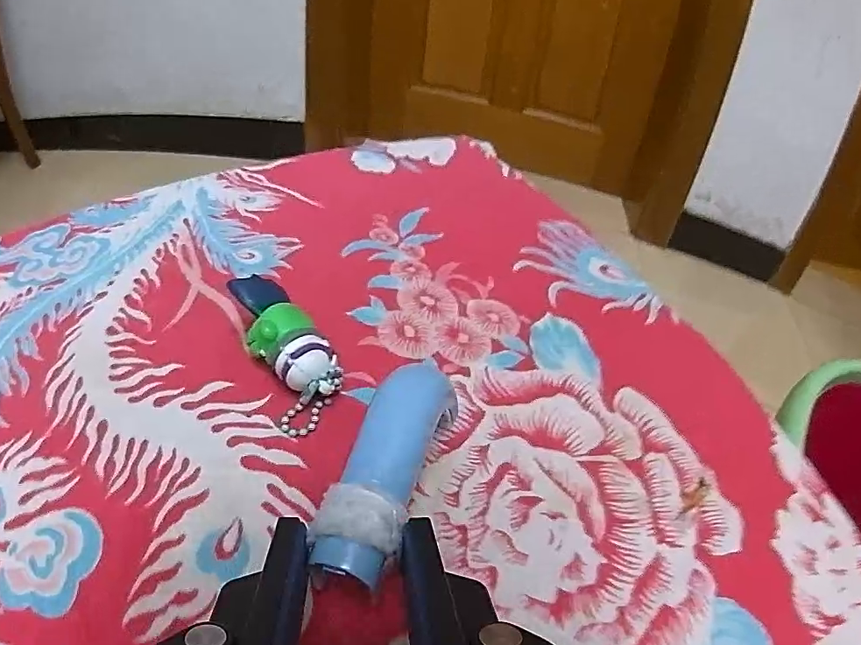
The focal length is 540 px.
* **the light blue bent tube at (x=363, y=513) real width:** 17 mm.
